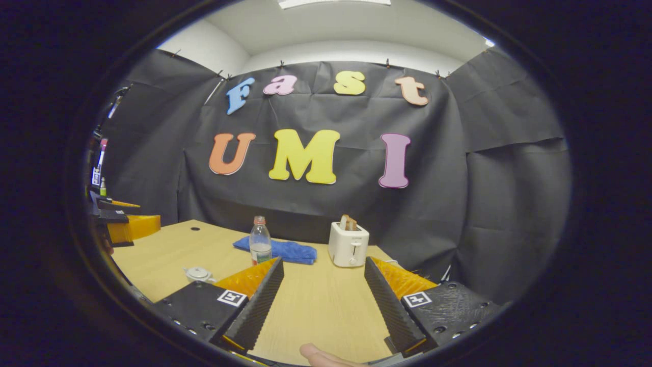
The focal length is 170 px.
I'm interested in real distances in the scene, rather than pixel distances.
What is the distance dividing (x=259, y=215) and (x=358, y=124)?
77.1 centimetres

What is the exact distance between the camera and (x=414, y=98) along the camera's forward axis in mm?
722

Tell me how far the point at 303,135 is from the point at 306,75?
22.65 inches

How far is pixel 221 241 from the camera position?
0.635 metres

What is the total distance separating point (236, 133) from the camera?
92.4cm

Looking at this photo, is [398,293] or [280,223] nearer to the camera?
[398,293]

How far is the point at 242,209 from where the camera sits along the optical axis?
0.852 meters

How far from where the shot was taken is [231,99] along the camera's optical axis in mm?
987

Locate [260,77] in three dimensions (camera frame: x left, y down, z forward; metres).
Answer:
(0.545, -1.017, 0.959)

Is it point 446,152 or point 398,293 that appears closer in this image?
point 398,293

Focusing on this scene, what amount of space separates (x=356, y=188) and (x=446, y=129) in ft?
2.035

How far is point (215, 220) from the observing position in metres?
0.895

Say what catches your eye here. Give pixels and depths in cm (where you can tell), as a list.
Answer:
- teapot [199,273]
- bottle [260,246]: 39.2 cm

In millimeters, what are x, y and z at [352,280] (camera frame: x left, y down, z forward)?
(-87, 357, 469)

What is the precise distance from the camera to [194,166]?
91.6cm

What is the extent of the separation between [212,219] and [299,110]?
0.985 m

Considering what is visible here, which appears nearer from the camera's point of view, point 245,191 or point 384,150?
point 384,150

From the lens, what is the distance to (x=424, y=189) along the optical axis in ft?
2.254
